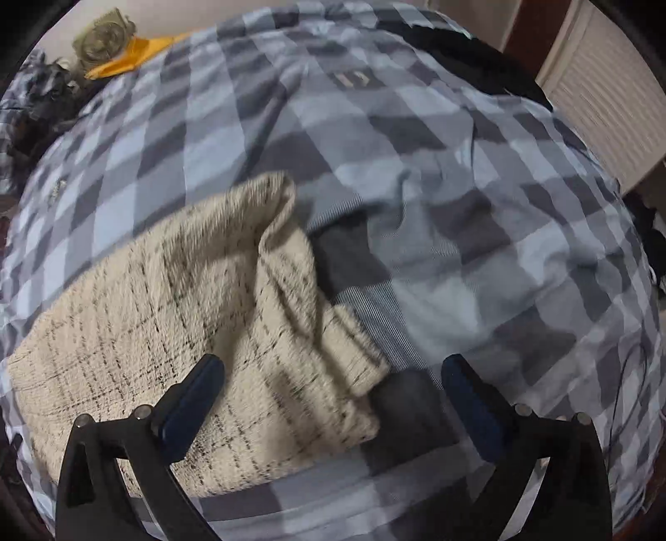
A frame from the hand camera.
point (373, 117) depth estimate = 27.2 cm
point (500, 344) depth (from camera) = 18.7 cm
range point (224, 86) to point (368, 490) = 55.8 cm
